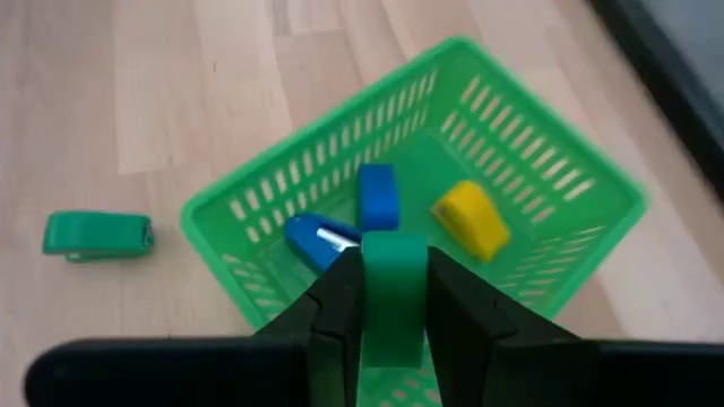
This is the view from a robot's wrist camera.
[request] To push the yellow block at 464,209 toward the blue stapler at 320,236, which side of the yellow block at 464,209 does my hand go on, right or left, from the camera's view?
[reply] right
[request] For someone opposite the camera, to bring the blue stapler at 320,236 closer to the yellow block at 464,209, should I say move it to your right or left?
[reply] left
